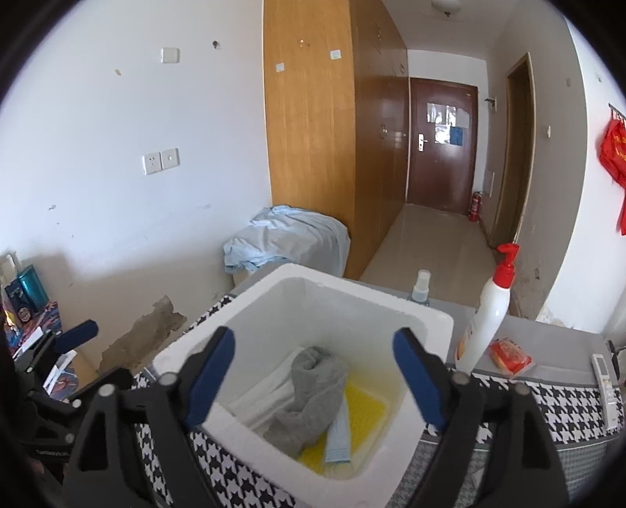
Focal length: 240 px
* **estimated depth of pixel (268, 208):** 1.6 meters.
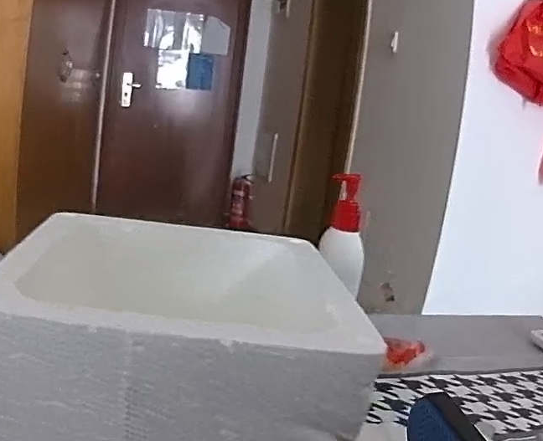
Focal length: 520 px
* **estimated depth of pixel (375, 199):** 2.0 meters.
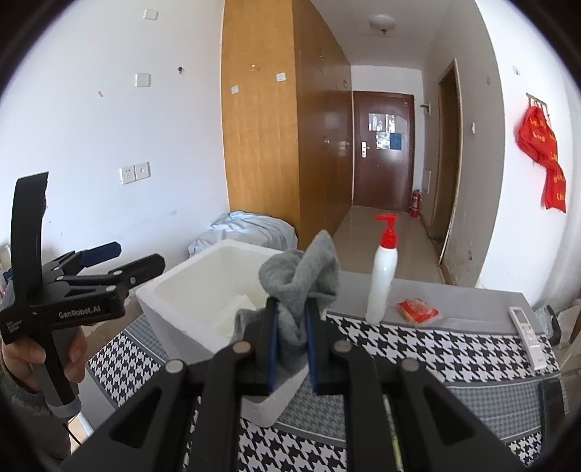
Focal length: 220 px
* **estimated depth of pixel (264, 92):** 1.2 meters.
